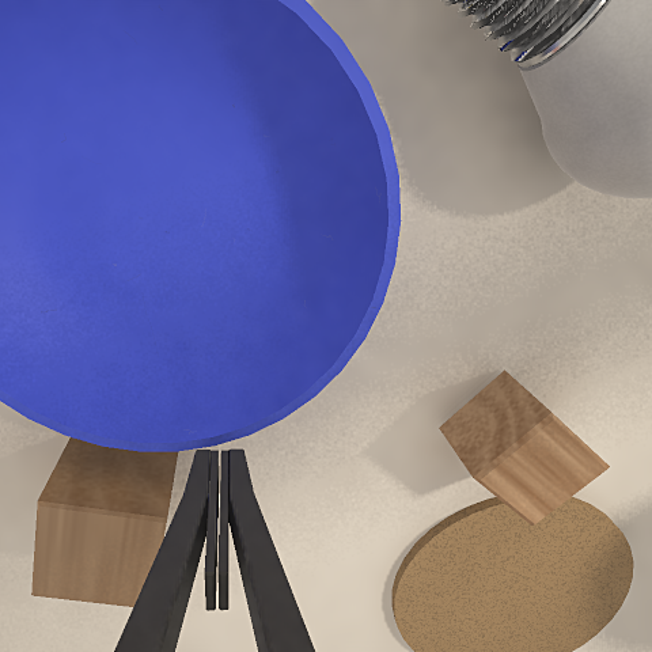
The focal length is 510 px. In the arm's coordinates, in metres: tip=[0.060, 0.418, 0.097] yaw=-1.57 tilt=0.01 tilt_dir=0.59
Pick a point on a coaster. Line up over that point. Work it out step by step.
Coaster: pixel (512, 580)
Spot straight below the gripper: (222, 405)
Gap right in the picture ≈ 0.115 m
Gap up in the picture ≈ -0.080 m
Picture right, in the arm's axes = (cos(yaw), sin(yaw)) = (cos(-1.57), sin(-1.57)) = (0.001, -1.000)
Picture up, in the arm's axes = (-sin(yaw), cos(yaw)) = (1.000, 0.001)
Move = gap right * picture right + gap up * picture up = 0.115 * (0.001, -1.000) + (-0.080) * (1.000, 0.001) = (-0.080, -0.115) m
Goal = tip + move = (0.060, 0.418) + (-0.080, -0.115) = (-0.020, 0.303) m
Distance to move = sqrt((-0.080)^2 + (-0.115)^2) = 0.140 m
Lined up already (within 0.02 m)? 0.140 >= 0.02, so no
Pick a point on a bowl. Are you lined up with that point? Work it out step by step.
Bowl: pixel (140, 209)
Spot straight below the gripper: (222, 405)
Gap right in the picture ≈ -0.021 m
Gap up in the picture ≈ 0.067 m
Picture right, in the arm's axes = (cos(yaw), sin(yaw)) = (cos(-1.57), sin(-1.57)) = (0.001, -1.000)
Picture up, in the arm's axes = (-sin(yaw), cos(yaw)) = (1.000, 0.001)
Move = gap right * picture right + gap up * picture up = -0.021 * (0.001, -1.000) + 0.067 * (1.000, 0.001) = (0.067, 0.021) m
Goal = tip + move = (0.060, 0.418) + (0.067, 0.021) = (0.127, 0.439) m
Distance to move = sqrt(0.067^2 + 0.021^2) = 0.070 m
Lined up (within 0.02 m)? 0.070 >= 0.02, so no
